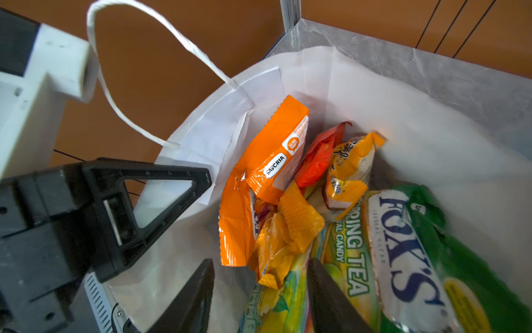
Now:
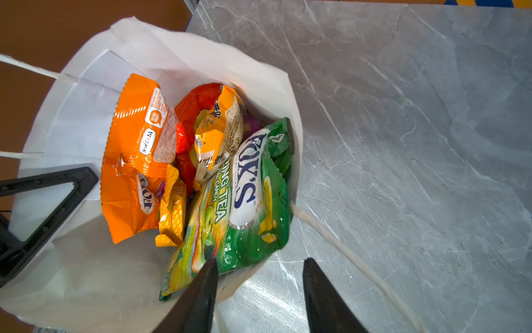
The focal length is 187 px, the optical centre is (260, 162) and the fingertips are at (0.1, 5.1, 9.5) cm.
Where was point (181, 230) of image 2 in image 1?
[285, 273]
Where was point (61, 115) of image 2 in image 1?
[207, 114]
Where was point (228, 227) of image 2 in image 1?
[381, 317]
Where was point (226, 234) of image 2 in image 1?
[379, 326]
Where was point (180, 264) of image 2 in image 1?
[284, 317]
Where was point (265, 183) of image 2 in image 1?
[449, 286]
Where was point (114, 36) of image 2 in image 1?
[296, 58]
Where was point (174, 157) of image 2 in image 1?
[287, 187]
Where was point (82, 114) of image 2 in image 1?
[219, 117]
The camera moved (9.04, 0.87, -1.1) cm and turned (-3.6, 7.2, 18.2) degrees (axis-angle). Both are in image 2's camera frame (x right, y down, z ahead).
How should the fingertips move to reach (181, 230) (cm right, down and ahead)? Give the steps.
In image 1: (285, 273)
Lens distortion: small
Corrected for the turn = (285, 273) rotated by (3.6, -7.2, -18.2) degrees = (291, 247)
Disparity in x = 291 - 181 = 110 px
Pixels from centre = 291 - 260 = 31 px
Depth = (focal length * move right - pixels from centre * move ahead) / disparity = (187 * 9.04 - 31 * (-1.1)) / 110 = (1690.48 - (-34.1)) / 110 = 1724.58 / 110 = 15.7 cm
Right of the camera ≈ -6.6 cm
Down from the camera ≈ 5.3 cm
From the fingertips = (right, down, depth) - fingertips = (-6.6, 5.3, 15.7) - (0.1, 5.1, 9.5) = (-6.7, 0.2, 6.2) cm
Would closing now pinch that exact spot? no
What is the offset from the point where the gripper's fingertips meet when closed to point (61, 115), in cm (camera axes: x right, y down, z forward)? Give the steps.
In image 1: (207, 114)
Lens distortion: small
Corrected for the turn = (207, 114) rotated by (3.6, -7.2, -18.2) degrees = (164, 123)
Disparity in x = 164 - 61 = 103 px
Pixels from centre = 164 - 260 = -96 px
Depth = (focal length * move right - pixels from centre * move ahead) / disparity = (187 * 9.04 - (-96) * (-1.1)) / 103 = (1690.48 - 105.6) / 103 = 1584.88 / 103 = 15.4 cm
Right of the camera ≈ -16.5 cm
Down from the camera ≈ -3.6 cm
From the fingertips = (right, down, depth) - fingertips = (-16.5, -3.6, 15.4) - (0.1, 5.1, 9.5) = (-16.6, -8.7, 5.9) cm
Would closing now pinch that exact spot? no
